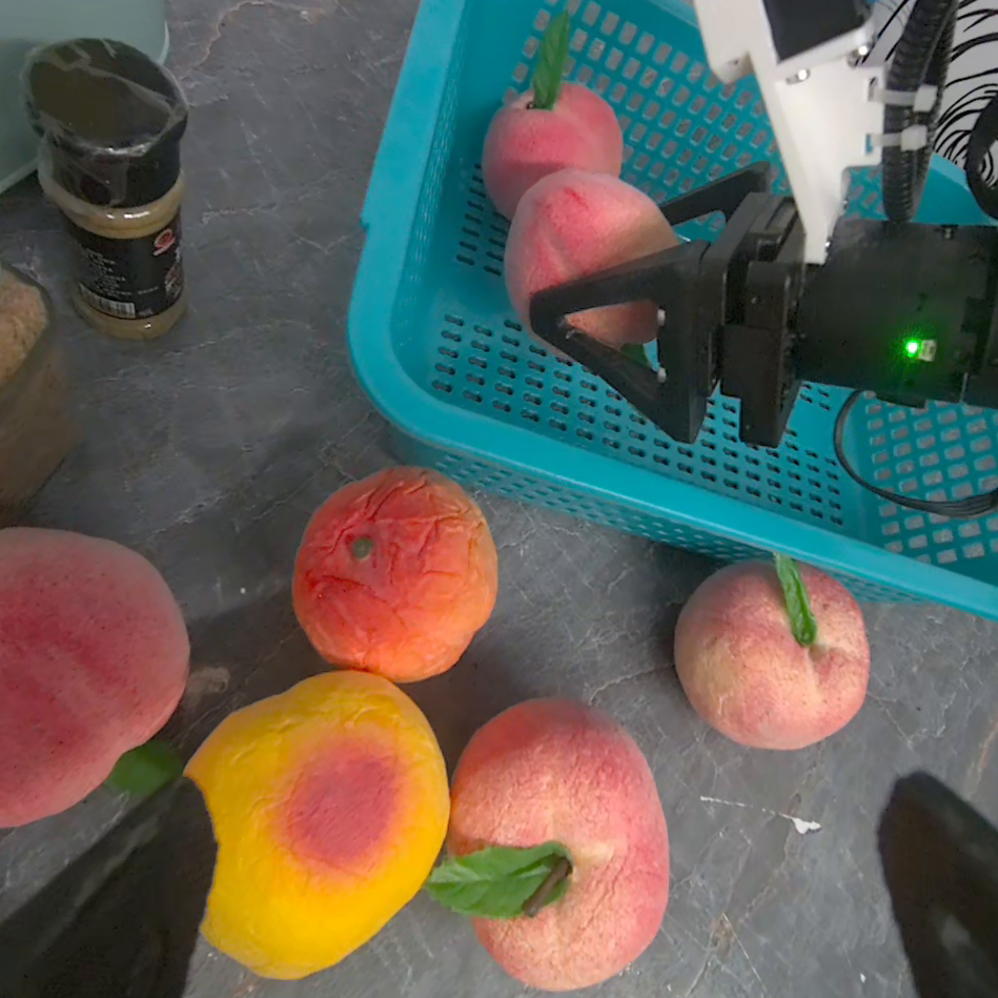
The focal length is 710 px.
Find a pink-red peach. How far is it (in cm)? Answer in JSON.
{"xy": [772, 691], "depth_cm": 27.4}
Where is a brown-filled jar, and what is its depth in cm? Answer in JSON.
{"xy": [105, 103], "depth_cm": 19.9}
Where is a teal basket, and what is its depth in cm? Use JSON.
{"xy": [435, 327], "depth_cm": 34.3}
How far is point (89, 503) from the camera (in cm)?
25.4
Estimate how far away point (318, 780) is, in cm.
19.1
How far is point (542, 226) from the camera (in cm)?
27.2
